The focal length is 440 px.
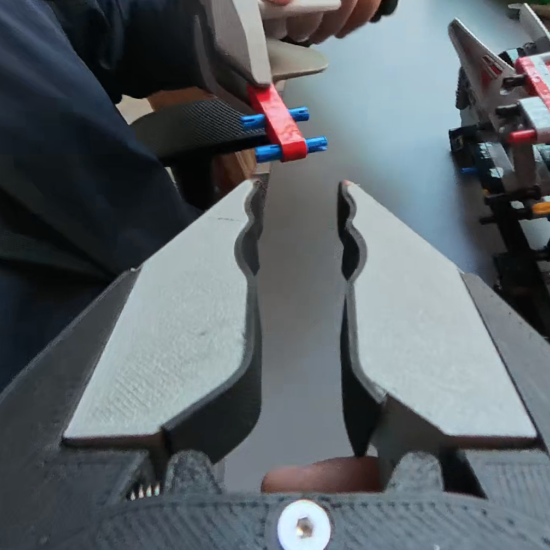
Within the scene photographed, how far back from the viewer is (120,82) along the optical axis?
15.73 inches

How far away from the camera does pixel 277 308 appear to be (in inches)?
9.62

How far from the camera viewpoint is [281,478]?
18.1 cm

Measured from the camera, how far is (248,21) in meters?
0.151

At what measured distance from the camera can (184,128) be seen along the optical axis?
48.9 centimetres

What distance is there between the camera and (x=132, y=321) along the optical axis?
0.085 metres

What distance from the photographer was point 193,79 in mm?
384

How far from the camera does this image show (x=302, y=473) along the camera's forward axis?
17.9cm

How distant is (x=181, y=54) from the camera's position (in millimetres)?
358

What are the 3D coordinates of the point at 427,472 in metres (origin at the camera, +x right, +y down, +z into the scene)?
(0.021, 0.026, 0.061)

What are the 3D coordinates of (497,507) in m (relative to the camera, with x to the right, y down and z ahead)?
(0.027, 0.027, 0.054)
